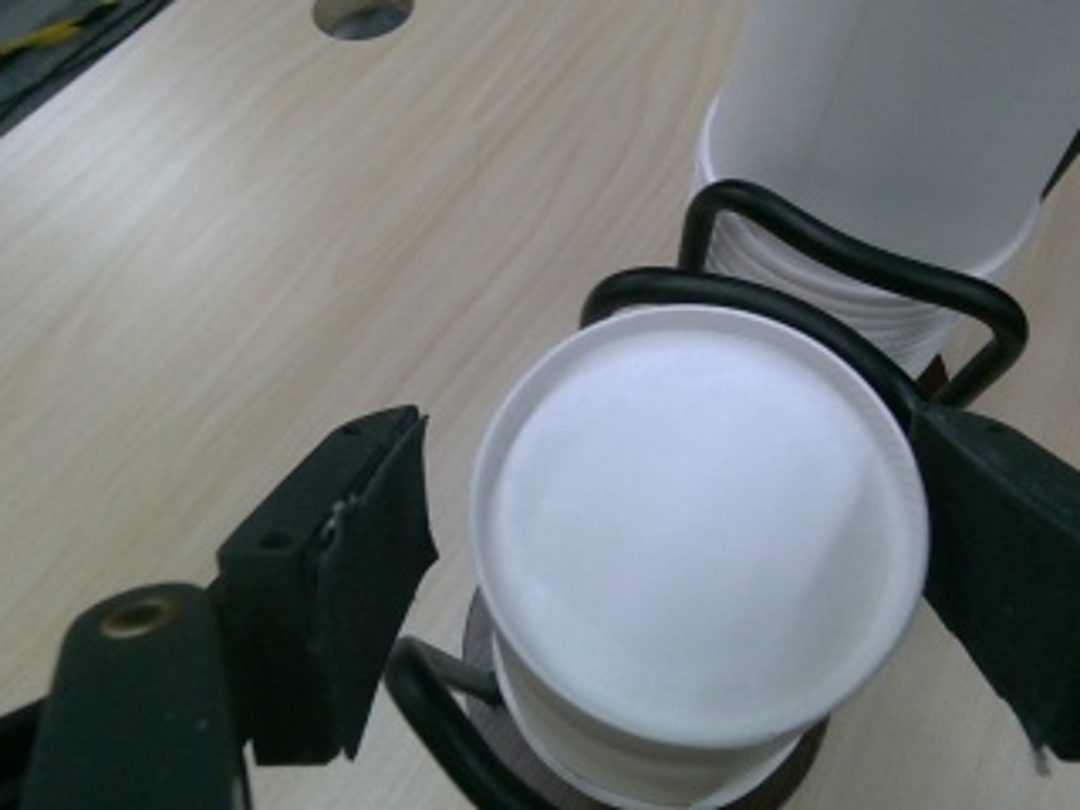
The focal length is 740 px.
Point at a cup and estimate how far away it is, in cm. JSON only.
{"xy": [700, 504], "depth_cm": 9.5}
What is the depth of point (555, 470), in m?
0.10
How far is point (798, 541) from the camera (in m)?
0.09
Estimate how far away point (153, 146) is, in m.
0.32
